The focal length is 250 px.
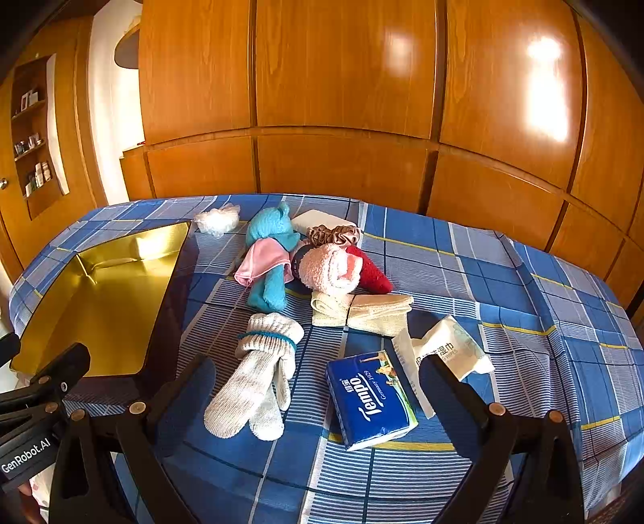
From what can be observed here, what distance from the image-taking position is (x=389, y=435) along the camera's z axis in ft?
0.479

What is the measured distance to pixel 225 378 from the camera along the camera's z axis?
0.202 metres

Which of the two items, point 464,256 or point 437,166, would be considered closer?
point 464,256

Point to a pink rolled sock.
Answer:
(330, 267)

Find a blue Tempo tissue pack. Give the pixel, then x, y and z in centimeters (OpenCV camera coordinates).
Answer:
(370, 398), at (3.9, 8.5, 16.3)

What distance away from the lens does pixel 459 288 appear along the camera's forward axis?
1.013 ft

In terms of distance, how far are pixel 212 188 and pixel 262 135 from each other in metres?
0.203

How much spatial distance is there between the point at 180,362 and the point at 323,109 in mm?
487

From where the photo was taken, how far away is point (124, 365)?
19.9 centimetres

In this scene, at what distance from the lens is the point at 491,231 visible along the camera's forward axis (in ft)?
1.464

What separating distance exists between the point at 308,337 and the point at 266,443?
0.112 metres

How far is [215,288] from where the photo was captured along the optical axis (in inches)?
11.59

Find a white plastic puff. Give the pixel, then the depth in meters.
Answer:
(217, 219), 0.380 meters

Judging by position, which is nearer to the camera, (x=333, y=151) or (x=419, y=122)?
(x=419, y=122)

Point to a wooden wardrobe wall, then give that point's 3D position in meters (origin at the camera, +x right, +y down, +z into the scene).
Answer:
[342, 100], at (0.050, -0.351, 0.385)

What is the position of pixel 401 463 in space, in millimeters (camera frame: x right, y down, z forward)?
(65, 139, 144)

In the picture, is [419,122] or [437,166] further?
[437,166]

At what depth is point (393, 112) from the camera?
37.7cm

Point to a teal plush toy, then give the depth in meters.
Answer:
(269, 250), 0.286 meters

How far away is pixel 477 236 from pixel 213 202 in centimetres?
57.0

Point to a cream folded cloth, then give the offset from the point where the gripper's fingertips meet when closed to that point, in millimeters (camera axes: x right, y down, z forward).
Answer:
(362, 308), offset (43, -11, 108)

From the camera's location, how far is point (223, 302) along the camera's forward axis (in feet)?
0.903

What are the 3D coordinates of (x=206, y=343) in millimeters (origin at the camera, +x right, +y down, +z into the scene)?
(-113, 63, 232)
